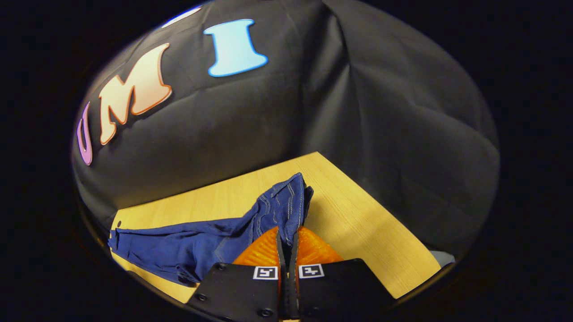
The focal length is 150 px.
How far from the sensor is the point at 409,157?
0.369 meters

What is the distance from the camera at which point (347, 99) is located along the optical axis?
1.569 feet

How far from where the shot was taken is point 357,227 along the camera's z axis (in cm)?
22.3

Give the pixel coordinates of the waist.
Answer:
(286,201)

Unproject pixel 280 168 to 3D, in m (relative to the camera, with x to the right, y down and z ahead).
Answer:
(-0.021, 0.014, 0.459)

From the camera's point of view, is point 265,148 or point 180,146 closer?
point 180,146

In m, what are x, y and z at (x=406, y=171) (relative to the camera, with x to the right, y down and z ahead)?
(0.445, 0.032, 0.399)

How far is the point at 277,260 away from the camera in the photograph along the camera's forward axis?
0.078 m

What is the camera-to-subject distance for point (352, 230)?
0.220 metres

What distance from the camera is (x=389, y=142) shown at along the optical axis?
43.9 cm

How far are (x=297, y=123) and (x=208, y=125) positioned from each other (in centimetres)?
29.0

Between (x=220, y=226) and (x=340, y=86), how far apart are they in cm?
64.4

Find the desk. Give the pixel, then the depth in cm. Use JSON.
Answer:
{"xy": [358, 227], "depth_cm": 22.3}

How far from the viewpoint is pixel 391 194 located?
499 millimetres

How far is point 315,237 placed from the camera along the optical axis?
0.356 feet

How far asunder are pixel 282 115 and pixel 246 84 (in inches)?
6.37

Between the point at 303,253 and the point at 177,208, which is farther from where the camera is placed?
the point at 177,208

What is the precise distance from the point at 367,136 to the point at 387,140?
99mm

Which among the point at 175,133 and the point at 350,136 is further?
the point at 350,136
